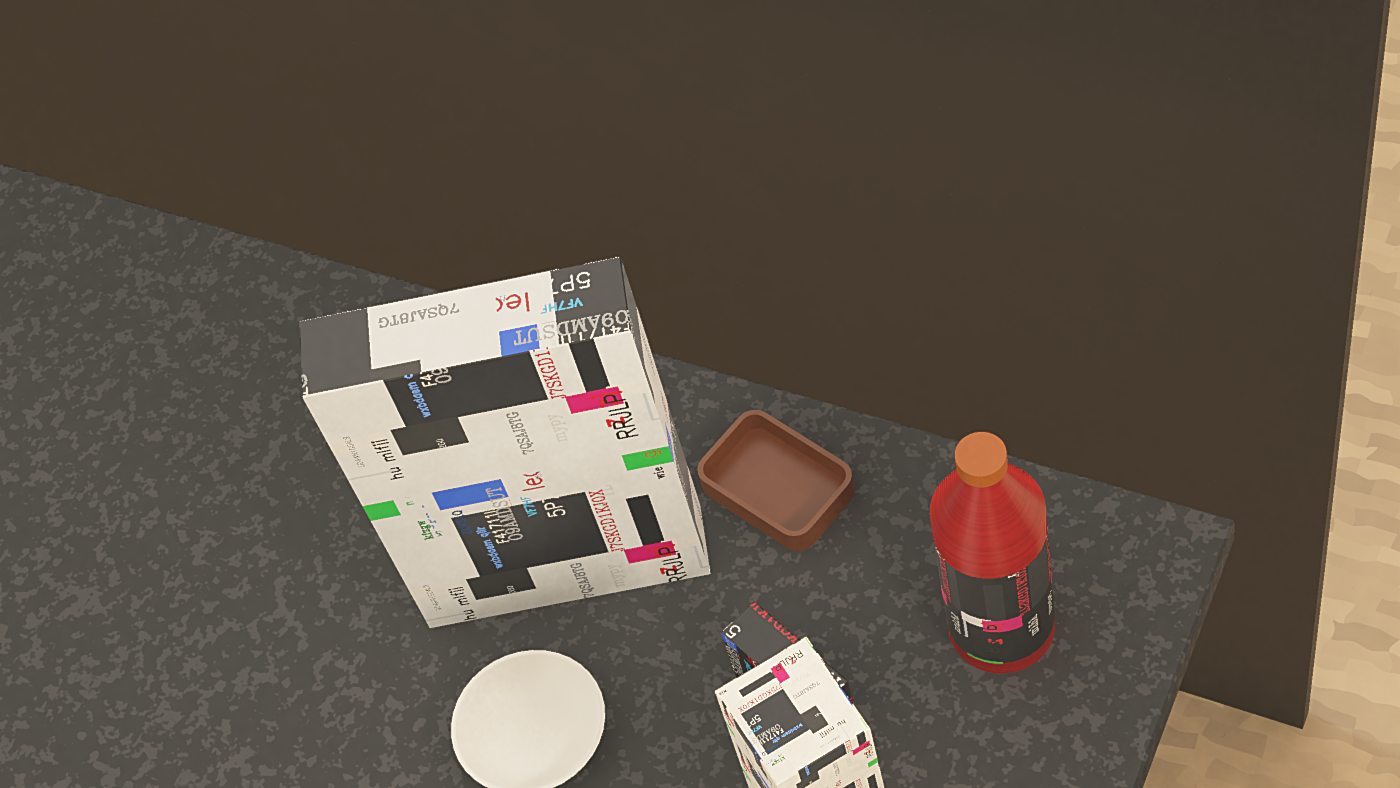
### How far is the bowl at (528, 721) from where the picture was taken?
5.4 ft or so.

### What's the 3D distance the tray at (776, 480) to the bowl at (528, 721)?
My estimate is 0.8 ft.

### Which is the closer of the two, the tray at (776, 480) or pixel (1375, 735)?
It looks like the tray at (776, 480) is nearer.

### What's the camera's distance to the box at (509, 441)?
The depth is 4.9 ft.

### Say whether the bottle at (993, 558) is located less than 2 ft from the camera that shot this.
No.

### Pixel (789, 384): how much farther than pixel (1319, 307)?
Roughly 1.5 ft.

